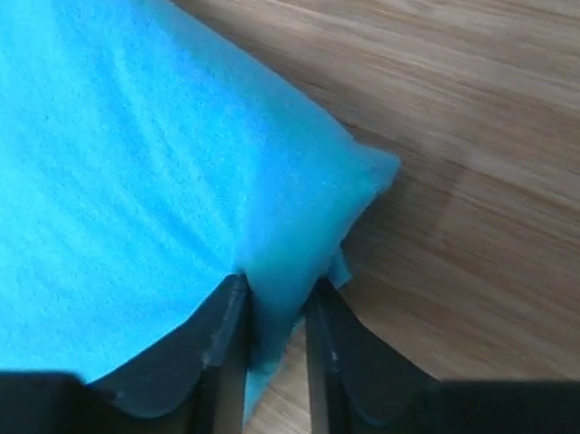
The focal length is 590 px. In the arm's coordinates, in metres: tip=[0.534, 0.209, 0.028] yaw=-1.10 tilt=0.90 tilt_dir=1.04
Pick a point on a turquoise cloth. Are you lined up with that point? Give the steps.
Turquoise cloth: pixel (68, 157)
Spot straight below the gripper: (276, 289)
Gap right in the image ≈ -0.073 m
Gap up in the image ≈ 0.030 m
Image right, in the arm's axes = (cos(yaw), sin(yaw)) = (cos(-1.10), sin(-1.10)) = (0.454, -0.891)
Image up, in the arm's axes = (-sin(yaw), cos(yaw)) = (0.891, 0.454)
Move = gap right × image right + gap up × image up = -0.073 × (0.454, -0.891) + 0.030 × (0.891, 0.454) = (-0.006, 0.079) m
Goal = tip + move = (0.534, 0.209) + (-0.006, 0.079) = (0.528, 0.288) m
Length of the move = √((-0.006)² + 0.079²) = 0.079 m
Lined up (within 0.02 m)? 0.079 ≥ 0.02, so no
